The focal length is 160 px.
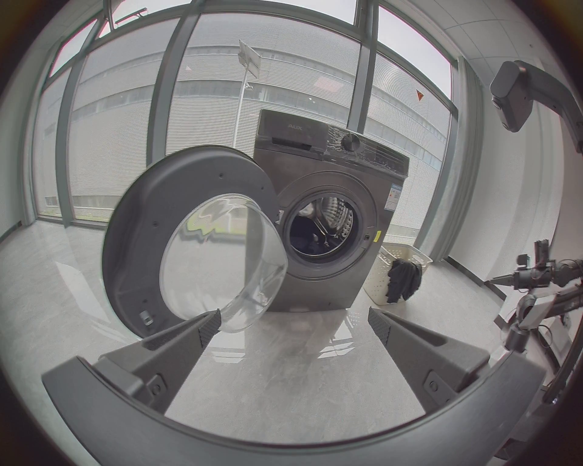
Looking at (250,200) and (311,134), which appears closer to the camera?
(250,200)

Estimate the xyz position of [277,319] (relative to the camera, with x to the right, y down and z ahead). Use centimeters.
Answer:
(-6.5, 43.5, 71.5)

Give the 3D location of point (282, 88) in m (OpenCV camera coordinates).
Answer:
(-0.066, -1.075, 0.914)

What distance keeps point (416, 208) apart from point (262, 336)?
2158 millimetres

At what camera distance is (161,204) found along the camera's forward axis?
0.553ft

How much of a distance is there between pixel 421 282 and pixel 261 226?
5.428ft

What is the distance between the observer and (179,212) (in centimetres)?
19.8

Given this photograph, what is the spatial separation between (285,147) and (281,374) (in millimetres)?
804

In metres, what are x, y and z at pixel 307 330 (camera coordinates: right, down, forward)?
(0.079, 0.480, 0.684)

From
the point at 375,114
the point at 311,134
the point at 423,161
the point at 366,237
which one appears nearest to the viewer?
the point at 311,134

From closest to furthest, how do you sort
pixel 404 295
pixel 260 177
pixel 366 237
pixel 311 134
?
pixel 260 177 → pixel 311 134 → pixel 366 237 → pixel 404 295

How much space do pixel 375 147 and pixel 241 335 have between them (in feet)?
3.039

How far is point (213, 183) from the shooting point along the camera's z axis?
23.4cm

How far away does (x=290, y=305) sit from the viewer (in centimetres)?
73.7

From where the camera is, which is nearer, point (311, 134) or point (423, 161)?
point (311, 134)

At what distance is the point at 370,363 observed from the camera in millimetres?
535

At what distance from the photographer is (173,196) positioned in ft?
0.592

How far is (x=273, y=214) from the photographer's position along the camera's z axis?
45.4 cm

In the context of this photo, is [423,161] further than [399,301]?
Yes

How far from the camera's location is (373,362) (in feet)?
1.765

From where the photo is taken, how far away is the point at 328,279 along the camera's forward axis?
2.282 ft

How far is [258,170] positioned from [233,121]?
1.002m

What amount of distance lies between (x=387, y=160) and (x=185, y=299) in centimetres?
72.5
